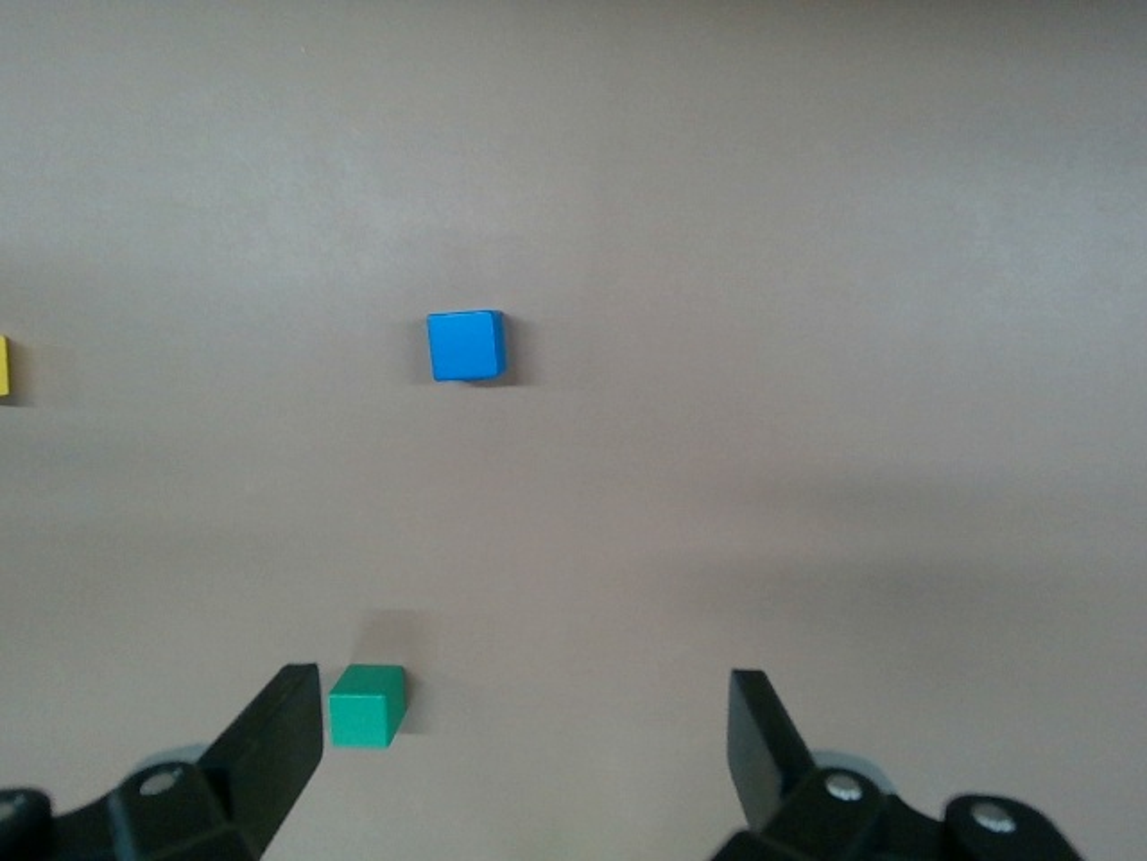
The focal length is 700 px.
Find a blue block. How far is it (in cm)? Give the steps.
Pixel: (466, 345)
Edges: (429, 349), (506, 344)
Apparent size = sqrt((506 - 429)**2 + (349 - 344)**2) = 77 px
Real size ~ 5.7 cm
Depth = focal length * real size / apparent size = 700 * 5.7 / 77 = 51.8 cm
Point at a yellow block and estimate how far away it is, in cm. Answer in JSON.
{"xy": [2, 366], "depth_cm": 57.5}
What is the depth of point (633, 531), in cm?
58.4
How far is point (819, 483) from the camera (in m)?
0.57
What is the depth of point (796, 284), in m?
0.54
